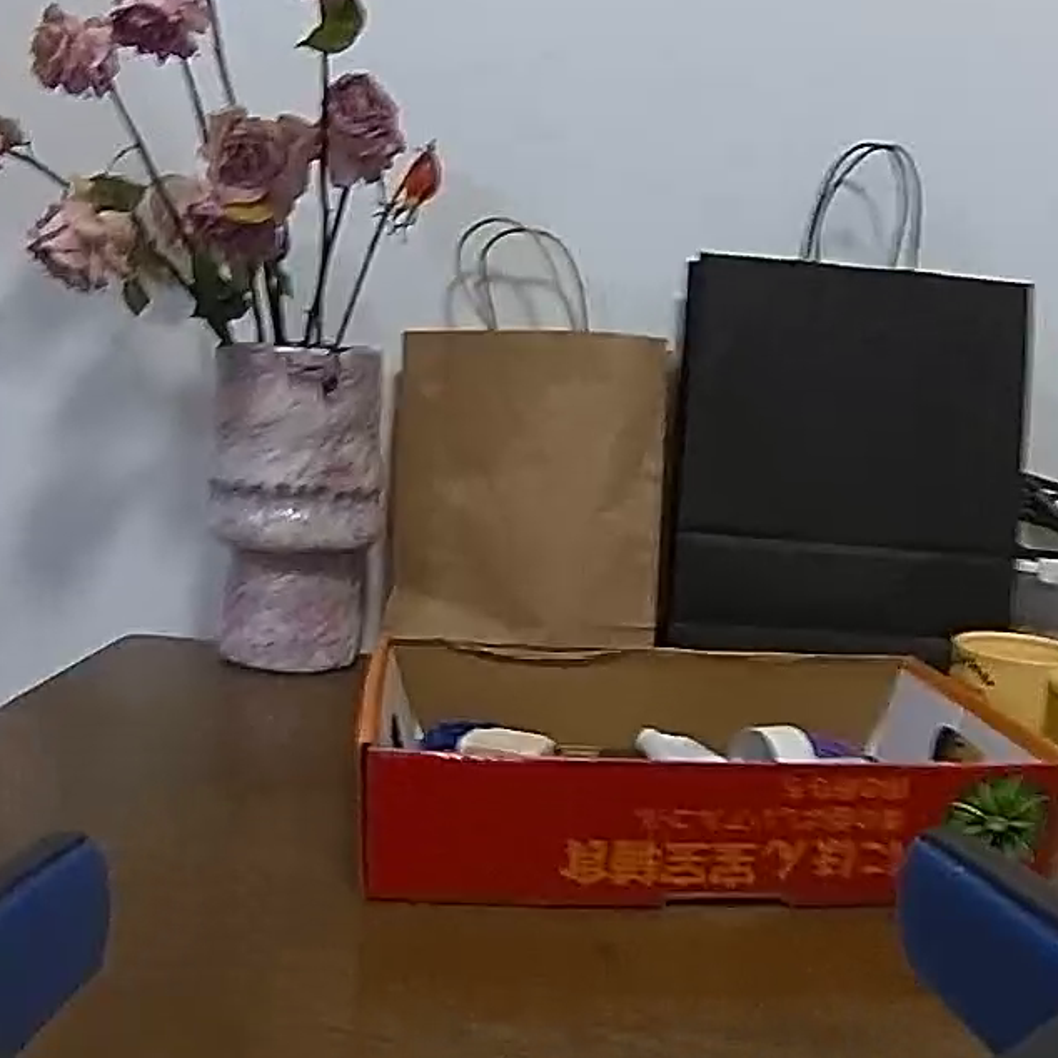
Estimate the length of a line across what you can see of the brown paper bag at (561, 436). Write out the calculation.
Actual size ≈ 20.5 cm
Endpoints: (393, 426), (663, 442)
Apparent size = √((663 - 393)² + (442 - 426)²) = 270 px
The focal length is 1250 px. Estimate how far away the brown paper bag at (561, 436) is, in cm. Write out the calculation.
Distance = focal length · actual size / apparent size = 1250 · 20.5 / 270 = 94.9 cm
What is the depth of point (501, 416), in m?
0.920
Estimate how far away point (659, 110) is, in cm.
93.7
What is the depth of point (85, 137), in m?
0.969
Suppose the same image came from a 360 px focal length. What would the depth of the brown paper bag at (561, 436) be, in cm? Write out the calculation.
Distance = focal length · actual size / apparent size = 360 · 20.5 / 270 = 27.3 cm
